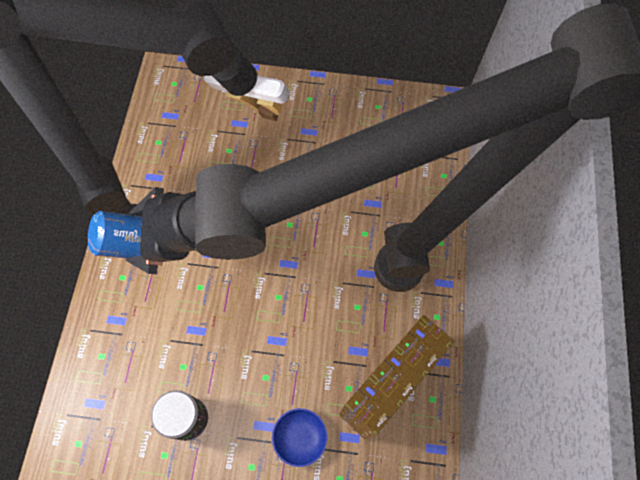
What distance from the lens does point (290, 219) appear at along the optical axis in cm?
113.9

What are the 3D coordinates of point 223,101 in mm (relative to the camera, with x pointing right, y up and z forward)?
(-213, 305, 1241)

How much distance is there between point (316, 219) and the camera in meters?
1.140

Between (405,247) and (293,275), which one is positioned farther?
(293,275)

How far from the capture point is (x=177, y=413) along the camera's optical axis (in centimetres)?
89.4

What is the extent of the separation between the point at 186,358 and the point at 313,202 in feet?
1.896

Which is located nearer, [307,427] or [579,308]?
[579,308]

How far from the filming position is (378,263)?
3.512 feet

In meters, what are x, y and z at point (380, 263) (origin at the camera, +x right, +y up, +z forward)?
(0.115, -0.045, 1.071)

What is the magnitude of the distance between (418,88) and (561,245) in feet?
2.316

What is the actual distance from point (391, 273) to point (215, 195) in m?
0.495

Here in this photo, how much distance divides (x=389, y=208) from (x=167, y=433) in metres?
0.594

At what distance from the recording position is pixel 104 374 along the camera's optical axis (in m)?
1.022

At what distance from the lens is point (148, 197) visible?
0.794 meters

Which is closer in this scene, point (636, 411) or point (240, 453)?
point (240, 453)

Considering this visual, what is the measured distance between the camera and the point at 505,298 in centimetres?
83.2

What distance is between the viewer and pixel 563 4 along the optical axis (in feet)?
2.423
